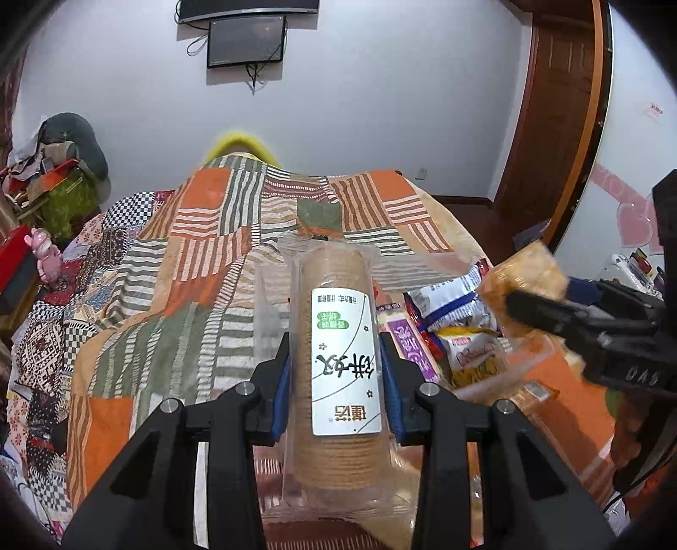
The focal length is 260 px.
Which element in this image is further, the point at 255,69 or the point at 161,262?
the point at 255,69

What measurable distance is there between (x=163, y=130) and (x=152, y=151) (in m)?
0.143

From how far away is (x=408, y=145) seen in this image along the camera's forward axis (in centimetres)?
160.2

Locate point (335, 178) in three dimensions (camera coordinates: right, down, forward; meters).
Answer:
(-0.014, -0.305, 0.796)

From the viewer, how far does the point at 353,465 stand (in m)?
0.072

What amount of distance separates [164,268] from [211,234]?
5.31 inches

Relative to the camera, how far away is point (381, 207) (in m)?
0.652

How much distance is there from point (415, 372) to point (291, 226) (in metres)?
0.471

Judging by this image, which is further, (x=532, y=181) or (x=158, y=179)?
(x=532, y=181)

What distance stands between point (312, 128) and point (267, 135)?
26.3 cm

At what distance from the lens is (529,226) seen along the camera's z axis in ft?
5.515

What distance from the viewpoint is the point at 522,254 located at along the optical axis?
5.55 inches

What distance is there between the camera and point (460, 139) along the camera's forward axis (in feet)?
5.438

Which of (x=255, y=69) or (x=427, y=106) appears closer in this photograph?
(x=255, y=69)

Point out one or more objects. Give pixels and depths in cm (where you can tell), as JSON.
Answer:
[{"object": "patchwork blanket", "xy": [190, 262], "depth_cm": 47.1}, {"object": "screen", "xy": [245, 40]}, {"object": "wooden door", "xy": [558, 118]}]

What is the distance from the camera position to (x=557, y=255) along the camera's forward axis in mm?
1023

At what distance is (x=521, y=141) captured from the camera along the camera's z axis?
1566 millimetres

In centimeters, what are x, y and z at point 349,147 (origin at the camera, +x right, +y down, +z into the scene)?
(6.3, -79.7, 150.9)
